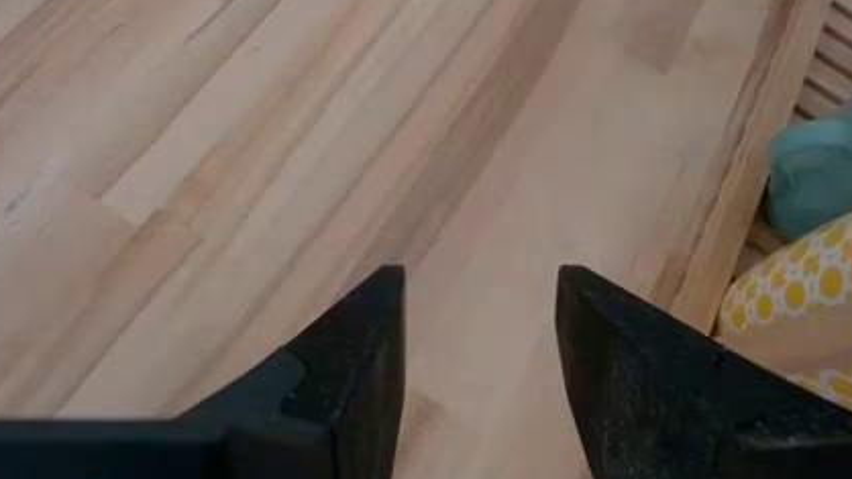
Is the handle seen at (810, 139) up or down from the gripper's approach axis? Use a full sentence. To aim directly at the handle seen at (810, 139), the end effector must shift, in its own frame, down.
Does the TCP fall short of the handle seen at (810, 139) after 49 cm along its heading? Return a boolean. False
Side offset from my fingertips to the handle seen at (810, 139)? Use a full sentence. The off-center distance of the handle seen at (810, 139) from the gripper centerline is 0.166 m right.
